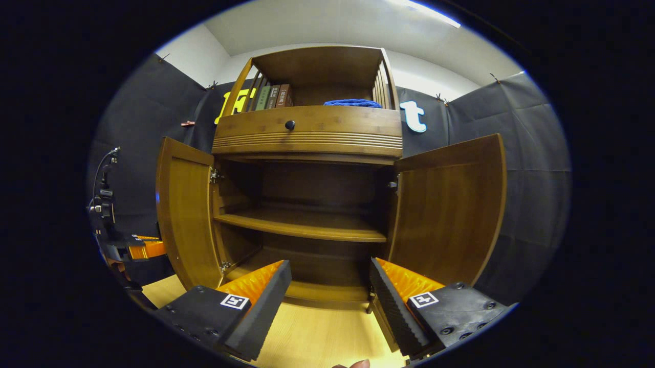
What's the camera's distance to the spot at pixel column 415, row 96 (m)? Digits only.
0.946

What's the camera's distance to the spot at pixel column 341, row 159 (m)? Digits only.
0.399

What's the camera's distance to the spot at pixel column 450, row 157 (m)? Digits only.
0.186

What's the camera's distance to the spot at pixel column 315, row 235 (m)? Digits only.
0.400

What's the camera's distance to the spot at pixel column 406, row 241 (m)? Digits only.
0.304

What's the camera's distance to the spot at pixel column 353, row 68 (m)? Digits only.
0.571

